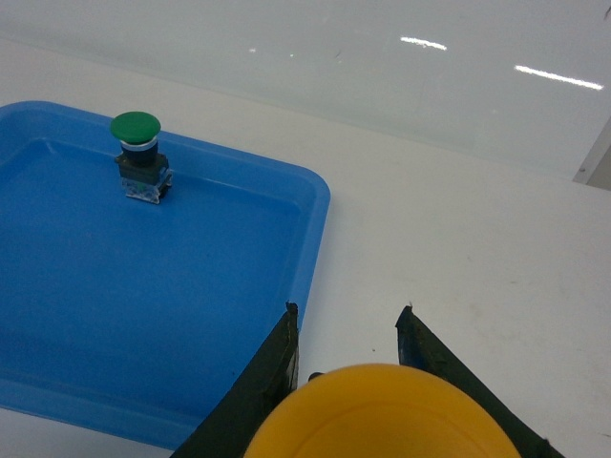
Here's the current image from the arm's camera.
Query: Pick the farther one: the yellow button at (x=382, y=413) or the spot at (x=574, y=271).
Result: spot at (x=574, y=271)
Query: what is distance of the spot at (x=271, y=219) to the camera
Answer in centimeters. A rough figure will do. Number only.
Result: 36
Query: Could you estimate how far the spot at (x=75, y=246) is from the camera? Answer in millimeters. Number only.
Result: 307
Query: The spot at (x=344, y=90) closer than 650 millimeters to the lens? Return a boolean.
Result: true
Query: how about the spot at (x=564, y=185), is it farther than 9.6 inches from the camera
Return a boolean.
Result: true
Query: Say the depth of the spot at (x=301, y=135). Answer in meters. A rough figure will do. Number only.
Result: 0.47
